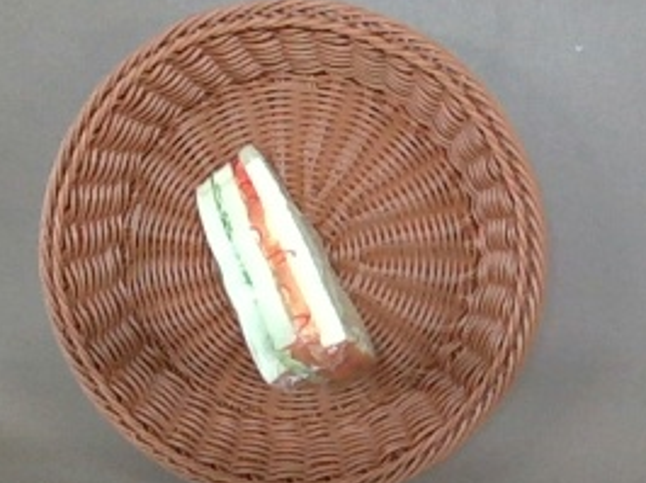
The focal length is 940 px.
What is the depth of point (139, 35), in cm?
57.5
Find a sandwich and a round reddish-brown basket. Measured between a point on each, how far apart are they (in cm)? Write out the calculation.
Sandwich: pixel (302, 328), depth ~ 48.2 cm
Round reddish-brown basket: pixel (394, 149), depth ~ 57.6 cm
Gap in the image plane ~ 11.9 cm
Depth gap = 57.6 - 48.2 = 9.4 cm
Straight-line distance = sqrt(gap in the image plane**2 + depth gap**2) = sqrt(11.9**2 + 9.4**2) = 15.2 cm
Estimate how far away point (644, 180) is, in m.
0.58
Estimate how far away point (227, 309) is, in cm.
59.3
